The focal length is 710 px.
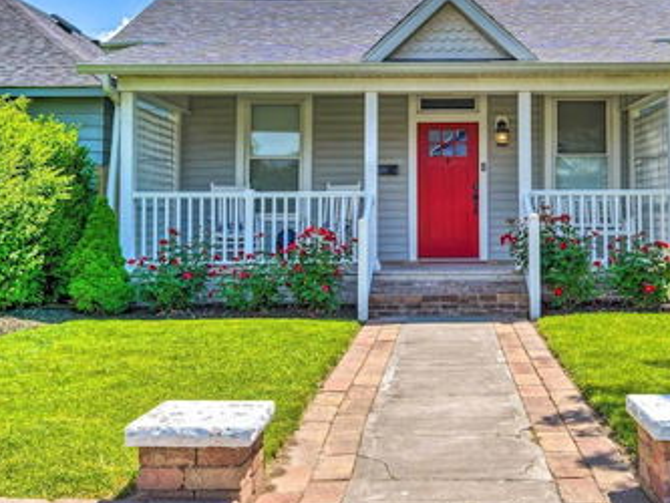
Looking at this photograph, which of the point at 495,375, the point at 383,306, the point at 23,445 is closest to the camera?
the point at 23,445

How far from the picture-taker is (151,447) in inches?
119

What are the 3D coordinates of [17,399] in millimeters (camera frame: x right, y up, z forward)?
(-1982, -939, 4945)

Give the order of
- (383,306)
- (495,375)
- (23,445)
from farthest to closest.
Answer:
(383,306)
(495,375)
(23,445)

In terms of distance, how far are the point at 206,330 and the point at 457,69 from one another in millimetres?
4348

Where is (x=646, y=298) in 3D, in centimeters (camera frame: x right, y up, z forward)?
(371, -56, 794)

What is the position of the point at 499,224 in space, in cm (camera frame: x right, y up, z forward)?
(257, 42, 1066)

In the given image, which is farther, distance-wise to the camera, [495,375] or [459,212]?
[459,212]

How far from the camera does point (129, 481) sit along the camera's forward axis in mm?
3331

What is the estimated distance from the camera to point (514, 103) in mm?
10686

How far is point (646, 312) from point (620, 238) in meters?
1.09

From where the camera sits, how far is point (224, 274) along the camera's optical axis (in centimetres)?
887

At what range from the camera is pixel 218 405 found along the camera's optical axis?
130 inches

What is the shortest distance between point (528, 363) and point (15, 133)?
6.54 m

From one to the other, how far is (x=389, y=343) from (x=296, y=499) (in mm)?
3712

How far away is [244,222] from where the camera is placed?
381 inches

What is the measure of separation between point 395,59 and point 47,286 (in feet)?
17.4

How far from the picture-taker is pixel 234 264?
8.91 metres

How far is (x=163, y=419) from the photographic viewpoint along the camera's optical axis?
10.2 ft

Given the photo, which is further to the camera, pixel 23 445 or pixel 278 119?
pixel 278 119

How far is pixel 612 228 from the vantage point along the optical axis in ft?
28.4

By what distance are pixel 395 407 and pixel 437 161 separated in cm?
661

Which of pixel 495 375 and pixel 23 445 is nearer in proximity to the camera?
pixel 23 445
